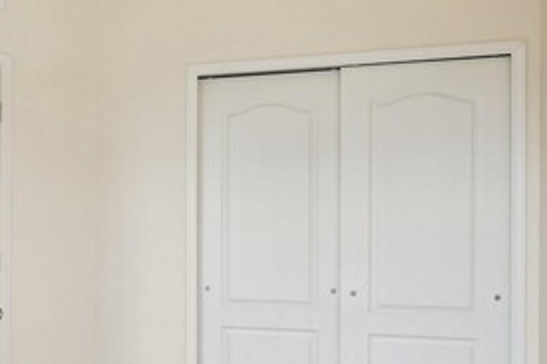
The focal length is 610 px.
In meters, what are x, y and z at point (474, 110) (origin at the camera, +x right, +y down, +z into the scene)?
(0.92, -0.32, 3.08)

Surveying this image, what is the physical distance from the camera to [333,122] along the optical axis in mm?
3185

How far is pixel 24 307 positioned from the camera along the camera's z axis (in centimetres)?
288

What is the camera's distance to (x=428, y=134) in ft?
10.1

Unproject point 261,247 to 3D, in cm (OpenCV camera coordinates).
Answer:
(-7, 35, 316)

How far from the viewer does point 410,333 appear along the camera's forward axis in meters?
3.01

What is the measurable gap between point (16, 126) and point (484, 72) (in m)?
2.26

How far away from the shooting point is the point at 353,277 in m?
3.05

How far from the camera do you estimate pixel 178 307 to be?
3.13 meters

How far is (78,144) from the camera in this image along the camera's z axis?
10.4 feet

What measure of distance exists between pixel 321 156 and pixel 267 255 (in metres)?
0.57

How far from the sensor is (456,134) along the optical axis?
3.07 m

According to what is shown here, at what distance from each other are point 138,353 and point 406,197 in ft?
5.19

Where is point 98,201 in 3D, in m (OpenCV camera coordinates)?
(-0.96, 0.11, 3.22)

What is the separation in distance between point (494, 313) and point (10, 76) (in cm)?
257

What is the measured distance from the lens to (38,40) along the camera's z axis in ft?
10.0

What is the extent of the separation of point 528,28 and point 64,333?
8.74ft

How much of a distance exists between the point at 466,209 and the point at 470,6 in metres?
0.94
